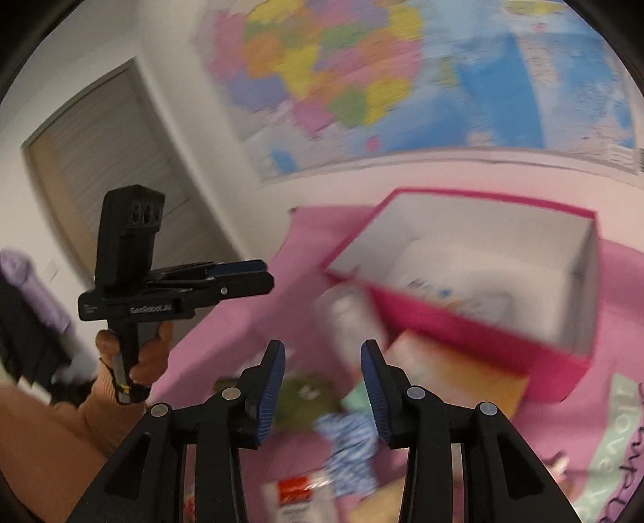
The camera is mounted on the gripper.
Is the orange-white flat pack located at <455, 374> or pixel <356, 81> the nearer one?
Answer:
orange-white flat pack located at <455, 374>
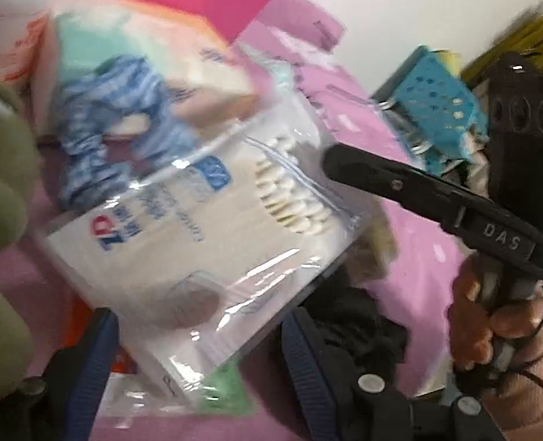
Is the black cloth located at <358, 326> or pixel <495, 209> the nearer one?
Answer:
pixel <495, 209>
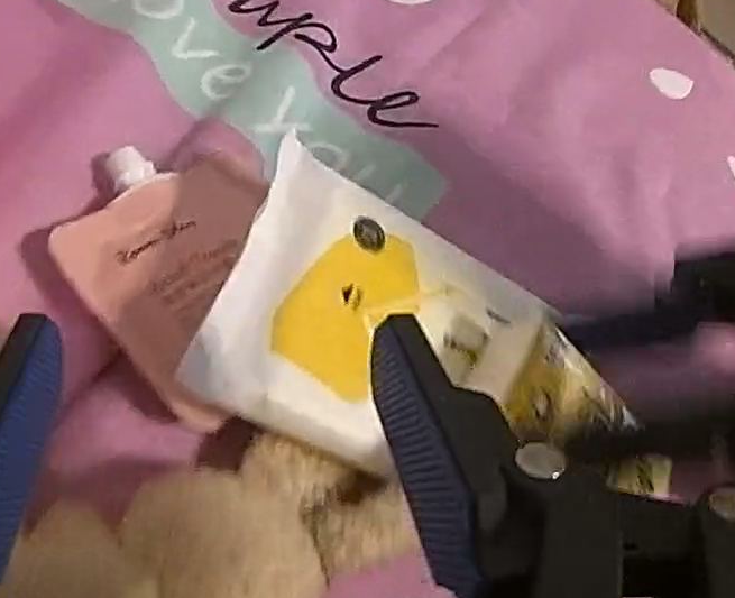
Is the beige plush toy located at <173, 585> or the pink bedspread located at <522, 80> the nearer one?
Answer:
beige plush toy
